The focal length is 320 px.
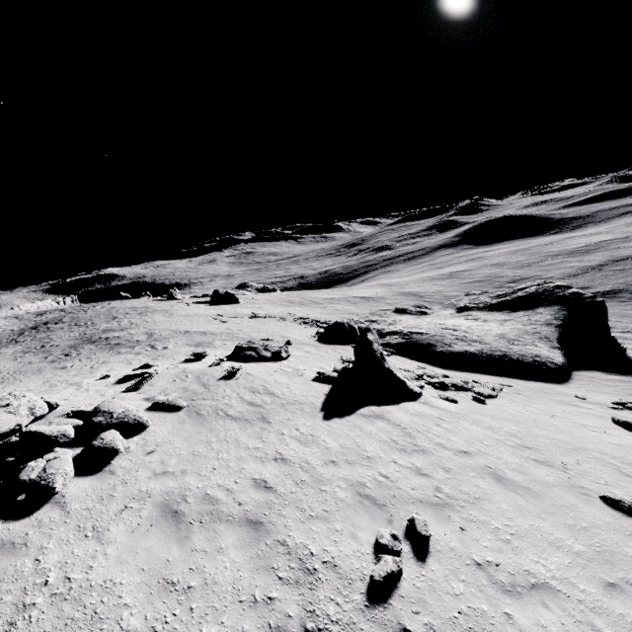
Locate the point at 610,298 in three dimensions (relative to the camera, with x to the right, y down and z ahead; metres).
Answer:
(38.65, -2.27, 41.44)

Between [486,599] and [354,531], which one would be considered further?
[354,531]

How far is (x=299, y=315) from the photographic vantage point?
4503 cm

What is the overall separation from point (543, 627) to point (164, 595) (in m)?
6.18

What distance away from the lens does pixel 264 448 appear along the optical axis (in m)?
9.09

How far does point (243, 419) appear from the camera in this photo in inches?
415

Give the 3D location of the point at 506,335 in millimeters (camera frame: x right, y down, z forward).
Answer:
(16317, 1653, 27125)

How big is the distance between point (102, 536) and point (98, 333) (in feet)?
111

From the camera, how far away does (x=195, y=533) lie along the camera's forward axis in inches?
245

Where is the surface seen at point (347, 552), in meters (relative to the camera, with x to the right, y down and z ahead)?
(0.61, 4.62, 6.18)

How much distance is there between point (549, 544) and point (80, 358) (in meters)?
28.3

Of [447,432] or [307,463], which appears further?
[447,432]

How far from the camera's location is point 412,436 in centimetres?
1044

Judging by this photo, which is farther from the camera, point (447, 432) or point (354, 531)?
point (447, 432)

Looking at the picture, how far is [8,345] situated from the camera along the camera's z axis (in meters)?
36.1

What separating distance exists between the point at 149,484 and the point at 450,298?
5477 centimetres

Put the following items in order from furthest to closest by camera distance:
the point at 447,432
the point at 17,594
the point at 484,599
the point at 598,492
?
the point at 447,432 > the point at 598,492 > the point at 484,599 > the point at 17,594

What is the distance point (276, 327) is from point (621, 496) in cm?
2889

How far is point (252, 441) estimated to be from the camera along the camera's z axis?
9.36 metres

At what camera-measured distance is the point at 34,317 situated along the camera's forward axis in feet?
198

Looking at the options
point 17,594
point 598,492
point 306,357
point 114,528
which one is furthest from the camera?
point 306,357

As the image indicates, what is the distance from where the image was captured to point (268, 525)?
21.6 feet

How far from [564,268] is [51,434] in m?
75.5
